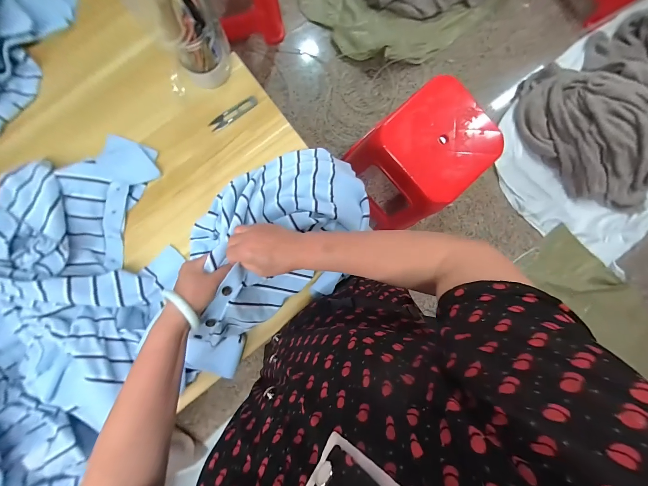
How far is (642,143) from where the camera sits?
3.951 ft

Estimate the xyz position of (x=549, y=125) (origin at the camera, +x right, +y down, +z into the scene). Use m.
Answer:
(1.050, -0.546, 1.305)

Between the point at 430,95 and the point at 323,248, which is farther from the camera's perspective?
the point at 430,95

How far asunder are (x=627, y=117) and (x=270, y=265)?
163.7 cm

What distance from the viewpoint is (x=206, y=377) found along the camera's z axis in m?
0.601

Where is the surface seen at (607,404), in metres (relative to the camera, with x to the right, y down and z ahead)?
(0.119, 0.068, 0.117)

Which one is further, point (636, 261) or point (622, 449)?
point (636, 261)

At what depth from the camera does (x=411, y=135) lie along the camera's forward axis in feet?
2.559

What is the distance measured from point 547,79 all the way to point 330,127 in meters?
1.058

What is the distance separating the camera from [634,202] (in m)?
1.378

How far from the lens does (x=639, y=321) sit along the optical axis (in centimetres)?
143.9

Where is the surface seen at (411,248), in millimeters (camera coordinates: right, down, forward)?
(93, 6, 298)

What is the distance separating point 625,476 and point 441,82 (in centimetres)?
92.8

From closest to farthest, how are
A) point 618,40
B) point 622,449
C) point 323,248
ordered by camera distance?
point 622,449 → point 323,248 → point 618,40

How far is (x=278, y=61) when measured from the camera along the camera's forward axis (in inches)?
50.44

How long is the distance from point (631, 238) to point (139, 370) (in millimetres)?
2114

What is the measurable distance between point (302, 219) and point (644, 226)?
1.938 metres

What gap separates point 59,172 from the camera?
45.7 cm

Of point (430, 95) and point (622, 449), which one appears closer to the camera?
point (622, 449)

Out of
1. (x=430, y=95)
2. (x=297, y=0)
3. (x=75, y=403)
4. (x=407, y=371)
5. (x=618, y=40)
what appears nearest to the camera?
(x=407, y=371)

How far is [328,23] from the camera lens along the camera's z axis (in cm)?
127.8

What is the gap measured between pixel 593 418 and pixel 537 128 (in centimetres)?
163.4

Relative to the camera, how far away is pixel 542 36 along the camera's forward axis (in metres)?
1.347
